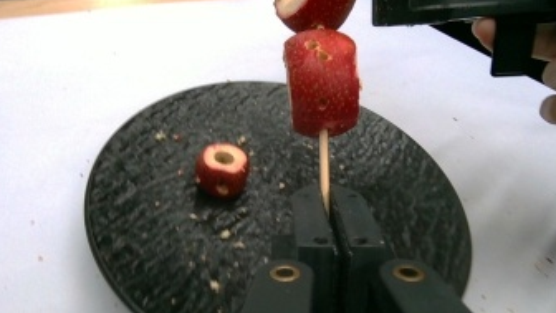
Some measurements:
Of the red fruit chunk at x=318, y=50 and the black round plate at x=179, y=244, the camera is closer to the red fruit chunk.
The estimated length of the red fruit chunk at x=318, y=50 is 1 in.
